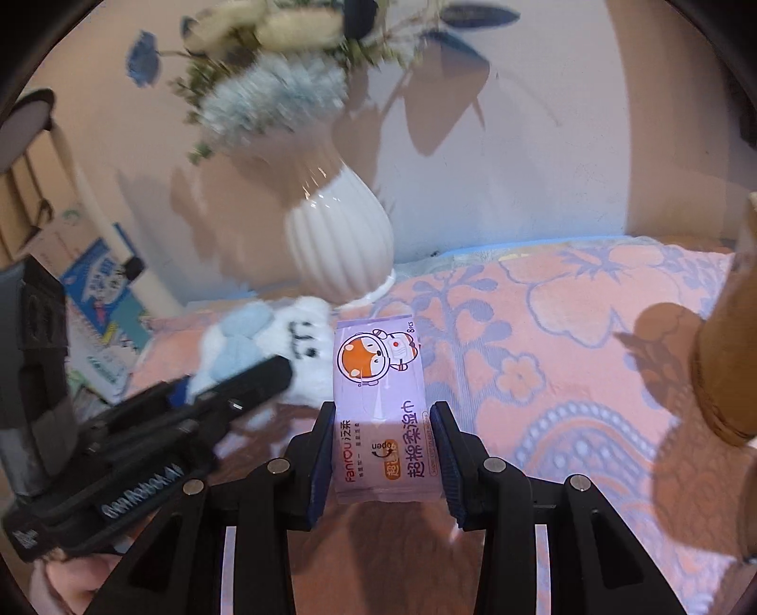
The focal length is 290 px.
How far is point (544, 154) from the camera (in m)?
0.197
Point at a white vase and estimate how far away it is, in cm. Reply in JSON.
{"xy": [337, 227], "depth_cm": 19.9}
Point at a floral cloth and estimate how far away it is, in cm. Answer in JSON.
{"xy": [558, 353], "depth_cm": 15.7}
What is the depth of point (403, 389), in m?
0.111
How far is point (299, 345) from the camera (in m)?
0.147
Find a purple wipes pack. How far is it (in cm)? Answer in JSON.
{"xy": [384, 458], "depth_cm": 9.8}
